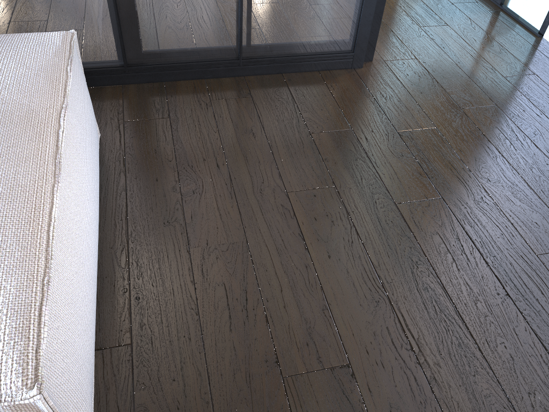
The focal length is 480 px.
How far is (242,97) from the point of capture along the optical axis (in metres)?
1.72

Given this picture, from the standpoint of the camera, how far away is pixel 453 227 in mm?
1328

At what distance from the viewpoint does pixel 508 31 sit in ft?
7.38

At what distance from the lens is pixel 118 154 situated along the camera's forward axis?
4.79 ft

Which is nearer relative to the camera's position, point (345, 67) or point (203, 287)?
point (203, 287)

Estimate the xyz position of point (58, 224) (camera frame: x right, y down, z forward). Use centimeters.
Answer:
(-38, 3, 83)

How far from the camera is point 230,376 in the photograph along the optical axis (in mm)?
986

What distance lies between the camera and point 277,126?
63.4 inches

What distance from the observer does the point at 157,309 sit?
109cm

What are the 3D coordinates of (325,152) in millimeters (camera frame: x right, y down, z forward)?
(163, -183, 1528)

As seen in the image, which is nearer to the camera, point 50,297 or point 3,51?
point 50,297

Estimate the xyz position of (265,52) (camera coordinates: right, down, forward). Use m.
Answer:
(-0.04, -0.59, 1.79)

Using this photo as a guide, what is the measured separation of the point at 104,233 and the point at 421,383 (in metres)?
0.84

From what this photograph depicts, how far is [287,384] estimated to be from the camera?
0.98 meters

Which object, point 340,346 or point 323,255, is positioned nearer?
point 340,346

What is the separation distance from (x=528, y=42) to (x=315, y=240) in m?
1.64

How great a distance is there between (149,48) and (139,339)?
3.52 feet

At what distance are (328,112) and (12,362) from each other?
1311 mm

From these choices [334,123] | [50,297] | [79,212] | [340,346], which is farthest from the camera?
[334,123]

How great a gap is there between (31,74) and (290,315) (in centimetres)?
81

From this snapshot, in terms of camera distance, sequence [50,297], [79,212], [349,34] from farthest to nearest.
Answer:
[349,34] > [79,212] > [50,297]

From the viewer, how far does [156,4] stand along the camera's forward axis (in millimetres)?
1574

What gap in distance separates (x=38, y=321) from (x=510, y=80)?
1925 mm
